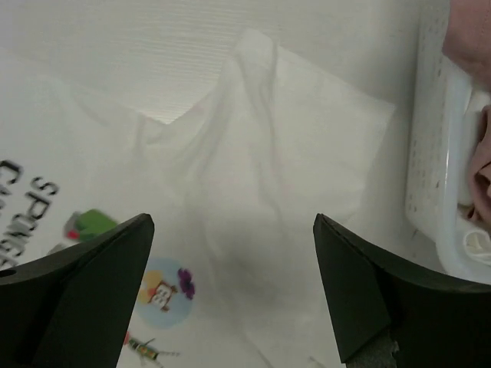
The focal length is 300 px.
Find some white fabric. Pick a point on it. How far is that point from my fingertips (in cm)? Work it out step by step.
Where the fingertips would meet: at (232, 222), depth ≈ 14.9 cm
White fabric: at (232, 180), depth ≈ 29.5 cm
Ahead = object depth - fingertip depth = 29.5 - 14.9 = 14.6 cm
Right of the fingertips ≈ -0.6 cm
Down from the fingertips ≈ -2.4 cm
Distance = √(ahead² + right² + down²) = √(14.6² + (-0.6)² + (-2.4)²) = 14.8 cm
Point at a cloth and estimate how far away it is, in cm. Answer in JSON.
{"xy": [466, 44], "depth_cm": 18.2}
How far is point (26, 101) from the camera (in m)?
0.281
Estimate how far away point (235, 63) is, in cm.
29.6
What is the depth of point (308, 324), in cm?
29.9
